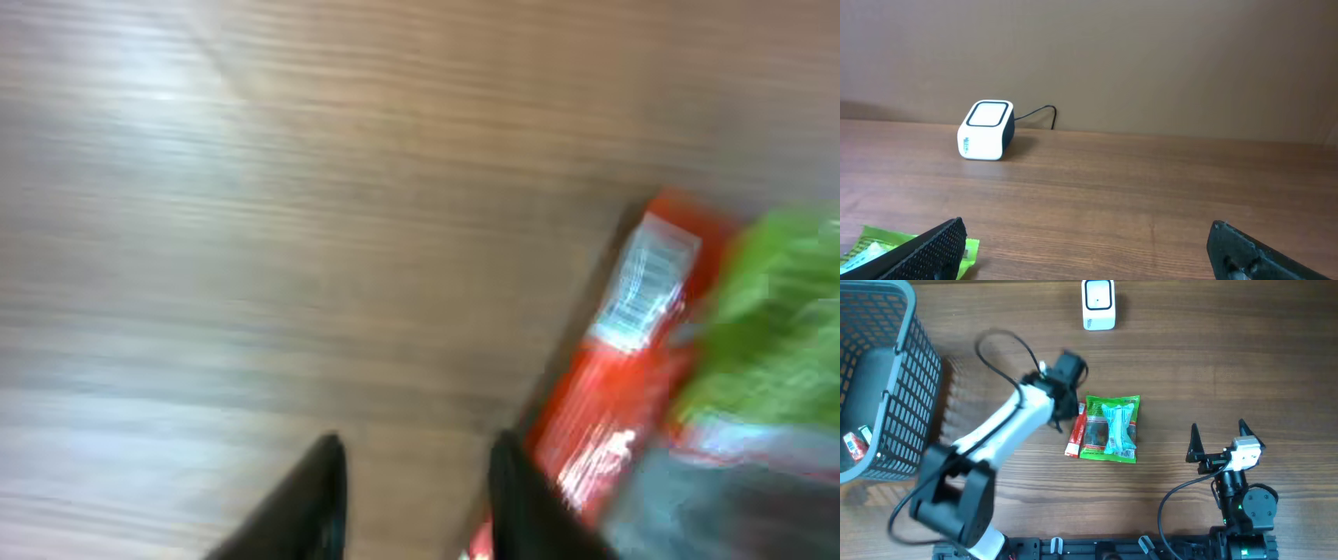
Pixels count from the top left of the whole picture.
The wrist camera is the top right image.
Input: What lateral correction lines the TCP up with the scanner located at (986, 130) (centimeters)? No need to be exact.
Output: Left: 20 centimeters.
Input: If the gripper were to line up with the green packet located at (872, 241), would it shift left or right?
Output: Left.
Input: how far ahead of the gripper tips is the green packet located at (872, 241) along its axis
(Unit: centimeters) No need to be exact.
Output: 13 centimeters.
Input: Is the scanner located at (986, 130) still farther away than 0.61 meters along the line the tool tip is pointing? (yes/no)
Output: No.
